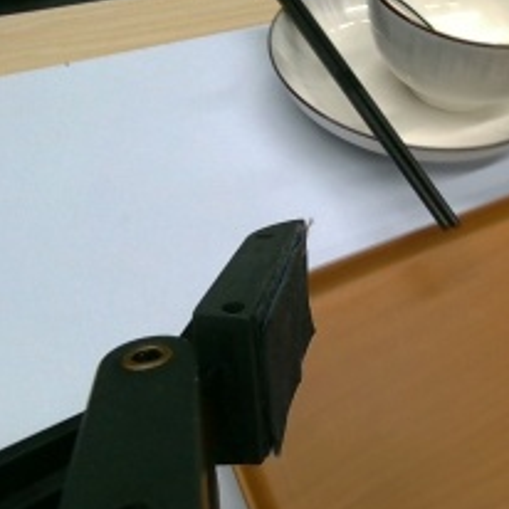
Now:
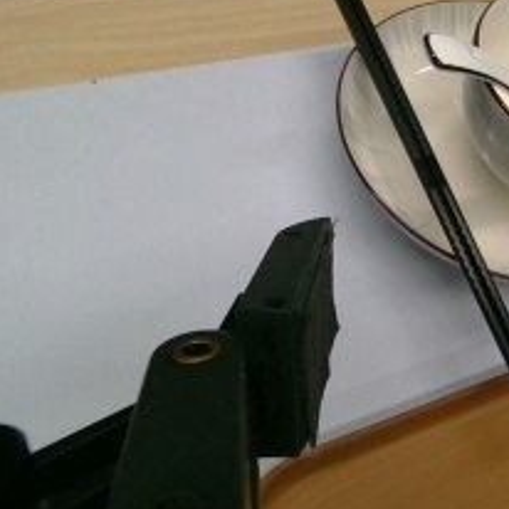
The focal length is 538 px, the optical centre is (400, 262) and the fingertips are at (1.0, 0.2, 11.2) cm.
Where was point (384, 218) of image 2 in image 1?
[323, 138]
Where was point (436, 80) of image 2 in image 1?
[356, 33]
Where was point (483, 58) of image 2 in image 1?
out of view
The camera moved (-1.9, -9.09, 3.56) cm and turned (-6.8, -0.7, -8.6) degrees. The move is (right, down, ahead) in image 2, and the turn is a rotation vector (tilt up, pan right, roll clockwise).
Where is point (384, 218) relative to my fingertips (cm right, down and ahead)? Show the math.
Same point in image 1: (323, 138)
Lens distortion: small
With the camera's turn undone = (323, 138) rotated by (6.8, 0.7, 8.6) degrees = (352, 59)
Disparity in y = 59 - 218 = -159 px
Pixels from centre = 59 - 262 = -203 px
Depth = (focal length × move down - pixels from centre × move ahead) / disparity = (538 × (-9.09) - (-203) × 3.56) / (-159) = (-4890.42 - (-722.68)) / (-159) = -4167.74 / (-159) = 26.2 cm
Right of the camera = (x - centre x) × depth / focal length = (384 - 400) × 26.2 / 538 = -0.8 cm
Down from the camera = (y - centre y) × depth / focal length = (218 - 262) × 26.2 / 538 = -2.1 cm
Offset = (right, down, depth) - fingertips = (-0.8, -2.1, 26.2) - (1.0, 0.2, 11.2) = (-1.8, -2.3, 15.0) cm
Between the fingers? no
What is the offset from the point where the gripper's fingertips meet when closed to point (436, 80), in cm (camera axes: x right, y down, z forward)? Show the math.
Same point in image 1: (356, 33)
Lens distortion: small
With the camera's turn undone = (356, 33) rotated by (6.8, 0.7, 8.6) degrees = (402, -50)
Disparity in y = -50 - 80 = -130 px
Pixels from centre = -50 - 262 = -312 px
Depth = (focal length × move down - pixels from centre × move ahead) / disparity = (538 × (-9.09) - (-312) × 3.56) / (-130) = (-4890.42 - (-1110.72)) / (-130) = -3779.7 / (-130) = 29.1 cm
Right of the camera = (x - centre x) × depth / focal length = (436 - 400) × 29.1 / 538 = 1.9 cm
Down from the camera = (y - centre y) × depth / focal length = (80 - 262) × 29.1 / 538 = -9.8 cm
Offset = (right, down, depth) - fingertips = (1.9, -9.8, 29.1) - (1.0, 0.2, 11.2) = (0.9, -10.0, 17.9) cm
Between the fingers? no
